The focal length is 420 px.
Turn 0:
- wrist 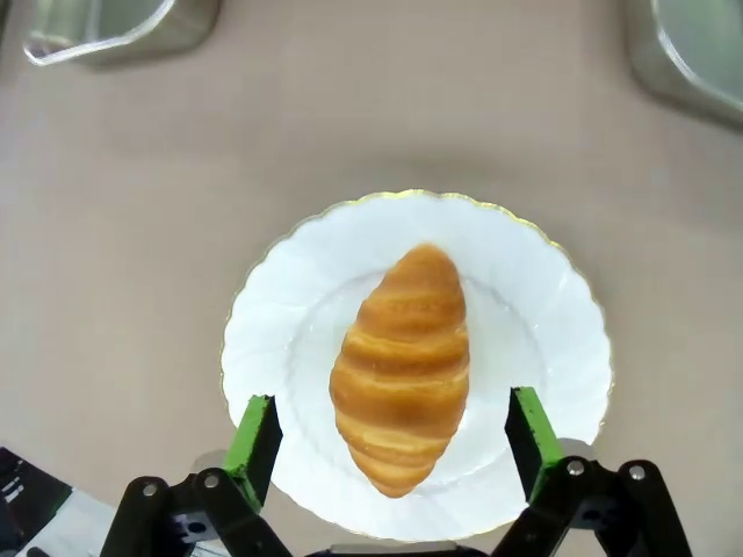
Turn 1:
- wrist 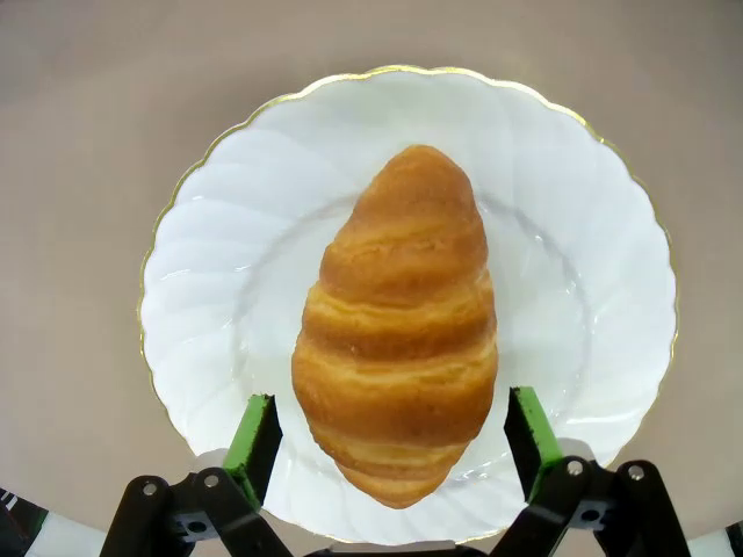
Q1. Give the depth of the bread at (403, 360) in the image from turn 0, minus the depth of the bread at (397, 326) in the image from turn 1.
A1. 7.1 centimeters

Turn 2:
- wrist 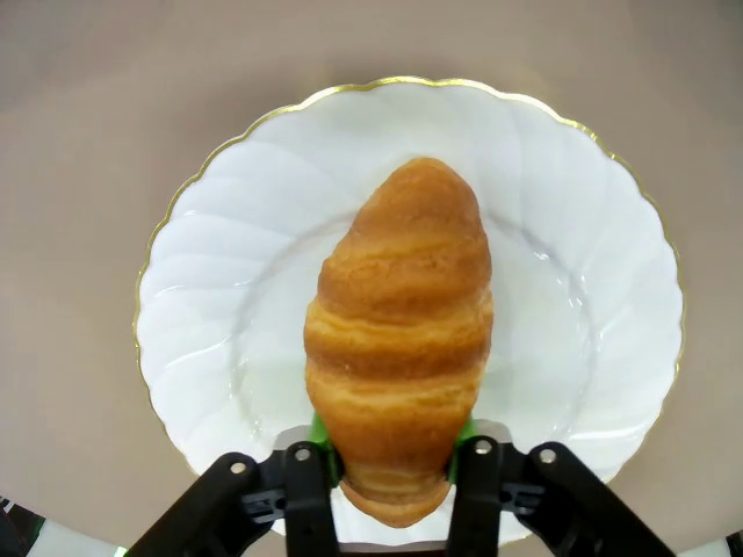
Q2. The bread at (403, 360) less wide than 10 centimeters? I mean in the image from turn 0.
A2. Yes

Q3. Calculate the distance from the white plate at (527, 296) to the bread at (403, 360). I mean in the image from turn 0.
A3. Roughly 7.1 centimeters

